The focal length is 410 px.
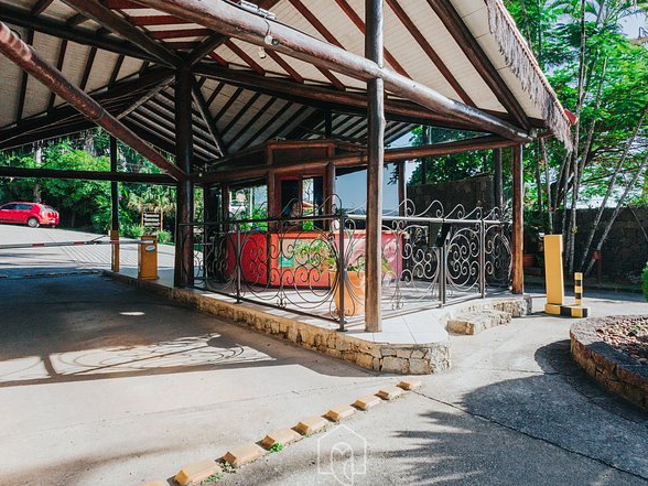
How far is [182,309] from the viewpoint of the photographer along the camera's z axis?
6.45m

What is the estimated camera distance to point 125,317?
19.1 feet

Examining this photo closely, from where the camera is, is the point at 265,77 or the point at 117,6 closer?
the point at 117,6

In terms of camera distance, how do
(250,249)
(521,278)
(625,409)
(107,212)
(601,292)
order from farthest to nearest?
(107,212)
(601,292)
(250,249)
(521,278)
(625,409)

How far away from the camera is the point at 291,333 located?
4.51 meters

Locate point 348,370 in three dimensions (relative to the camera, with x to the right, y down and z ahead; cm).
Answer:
(22, 113, 362)

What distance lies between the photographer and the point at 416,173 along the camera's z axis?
55.6 feet

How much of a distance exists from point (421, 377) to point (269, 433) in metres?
1.53

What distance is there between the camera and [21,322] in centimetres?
554

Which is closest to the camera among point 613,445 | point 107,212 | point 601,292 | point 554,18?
point 613,445

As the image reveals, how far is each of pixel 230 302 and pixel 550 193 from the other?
9.87m

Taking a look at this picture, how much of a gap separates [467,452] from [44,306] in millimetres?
6746

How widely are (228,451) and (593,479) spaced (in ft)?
6.09

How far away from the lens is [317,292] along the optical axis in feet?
22.6

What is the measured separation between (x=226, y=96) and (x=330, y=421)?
8713 mm

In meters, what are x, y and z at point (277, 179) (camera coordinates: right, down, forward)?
(-0.90, -1.24, 7.91)

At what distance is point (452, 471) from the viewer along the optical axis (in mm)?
2050

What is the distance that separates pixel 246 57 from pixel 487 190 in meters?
6.34

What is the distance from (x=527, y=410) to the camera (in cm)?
279

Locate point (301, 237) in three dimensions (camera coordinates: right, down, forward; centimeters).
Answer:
(-35, -9, 646)

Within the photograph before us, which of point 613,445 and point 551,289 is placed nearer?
point 613,445

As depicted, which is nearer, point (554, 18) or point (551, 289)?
point (551, 289)

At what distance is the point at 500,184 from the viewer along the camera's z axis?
31.5 feet
